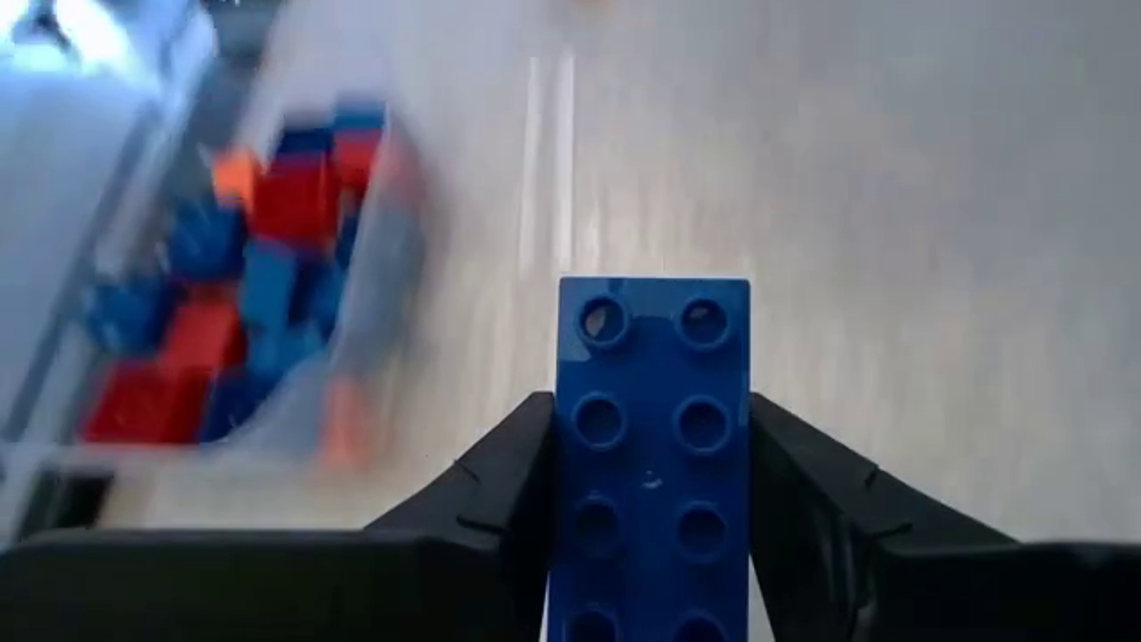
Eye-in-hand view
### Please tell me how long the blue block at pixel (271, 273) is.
1.3 inches end to end.

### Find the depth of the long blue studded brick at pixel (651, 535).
It's about 3.5 inches away.

